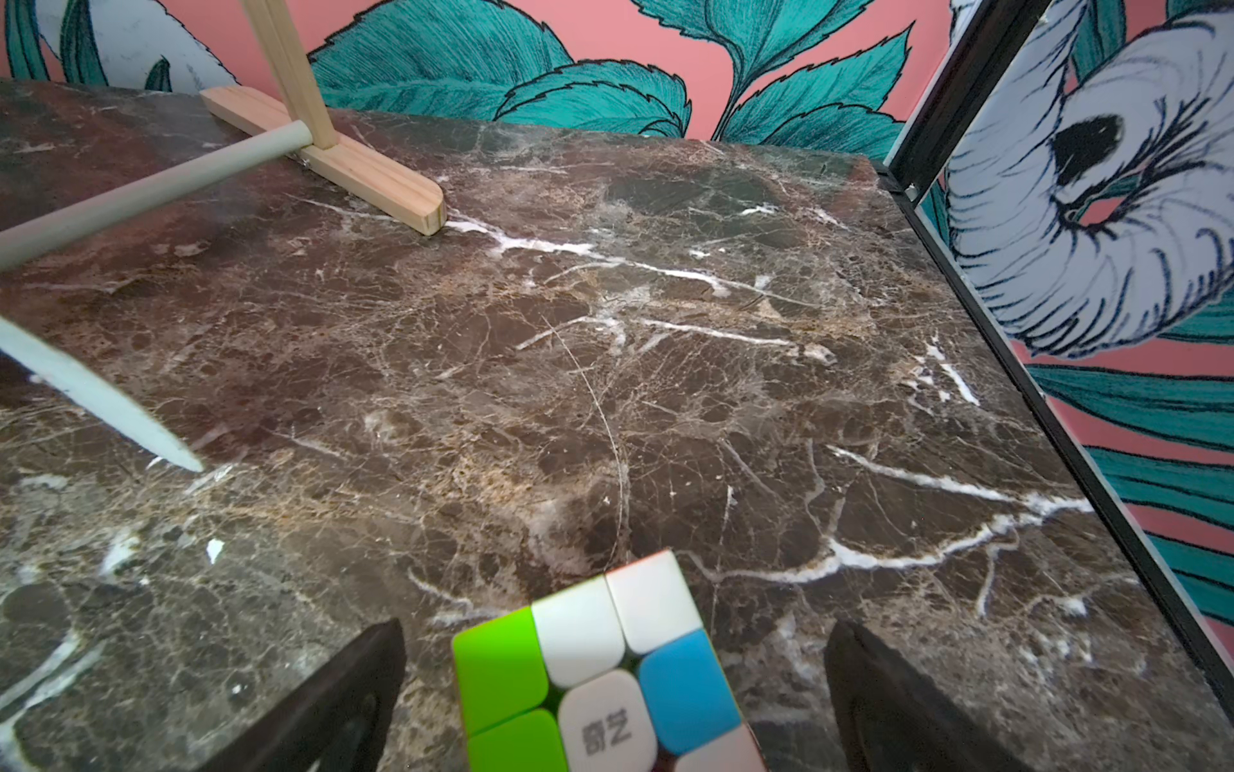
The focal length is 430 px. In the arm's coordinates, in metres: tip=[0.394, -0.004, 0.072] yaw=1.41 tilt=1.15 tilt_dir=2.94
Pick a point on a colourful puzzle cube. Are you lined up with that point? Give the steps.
Colourful puzzle cube: at (602, 673)
Where the gripper would land if it went straight down: (613, 646)
Error right in the image ≈ -0.001 m
Error up in the image ≈ -0.004 m
Image right, in the arm's axes = (cos(yaw), sin(yaw)) = (cos(1.41), sin(1.41)) = (0.160, 0.987)
Image up, in the arm's axes = (-sin(yaw), cos(yaw)) = (-0.987, 0.160)
Move = error right × image right + error up × image up = -0.001 × (0.160, 0.987) + (-0.004) × (-0.987, 0.160) = (0.004, -0.002) m
Goal = tip + move = (0.394, -0.004) + (0.004, -0.002) = (0.398, -0.006) m
Distance to move = √(0.004² + (-0.002)²) = 0.004 m
Lined up (within 0.02 m)? 0.004 < 0.02, so yes
